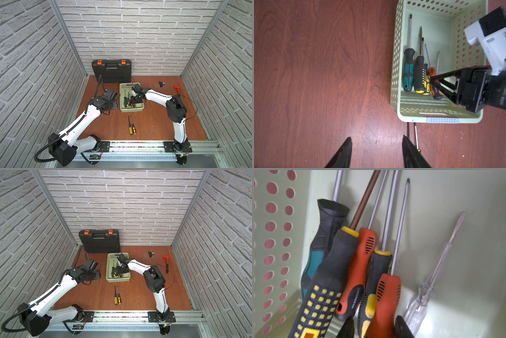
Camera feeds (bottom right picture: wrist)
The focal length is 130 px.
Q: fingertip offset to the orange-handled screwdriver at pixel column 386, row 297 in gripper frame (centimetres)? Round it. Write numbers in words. one centimetre to the right, two centimetres up, zero centimetres forward
